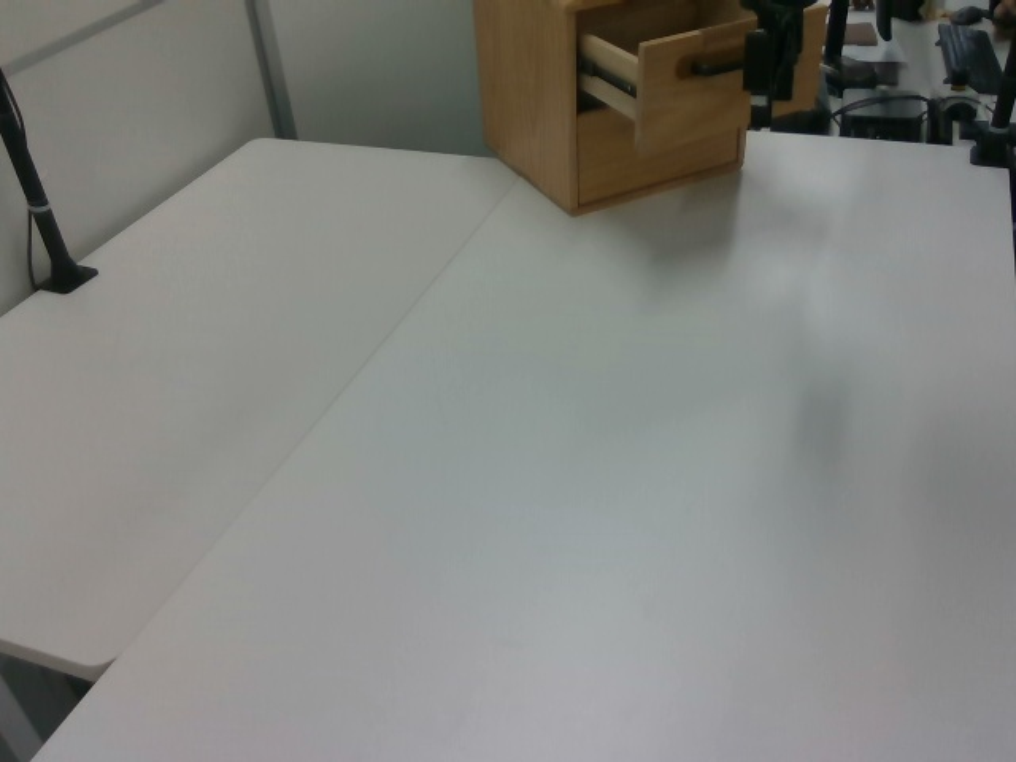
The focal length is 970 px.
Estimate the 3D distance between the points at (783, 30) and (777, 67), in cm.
4.0
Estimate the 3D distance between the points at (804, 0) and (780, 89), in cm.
13.1
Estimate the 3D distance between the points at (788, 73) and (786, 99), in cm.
2.9
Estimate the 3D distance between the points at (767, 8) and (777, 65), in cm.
5.7
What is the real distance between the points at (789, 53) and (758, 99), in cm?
9.2
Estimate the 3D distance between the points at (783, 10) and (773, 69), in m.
0.057
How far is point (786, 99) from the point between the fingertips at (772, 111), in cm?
4.3
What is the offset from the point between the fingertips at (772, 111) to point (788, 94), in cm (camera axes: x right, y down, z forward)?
2.5, -2.7, 2.5
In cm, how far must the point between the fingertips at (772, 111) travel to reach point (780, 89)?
4.5
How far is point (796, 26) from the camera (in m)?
1.016
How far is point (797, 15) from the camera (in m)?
1.056
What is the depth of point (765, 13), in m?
0.980
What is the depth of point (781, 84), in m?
1.090
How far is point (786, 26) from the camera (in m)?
1.014
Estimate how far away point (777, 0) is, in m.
0.970
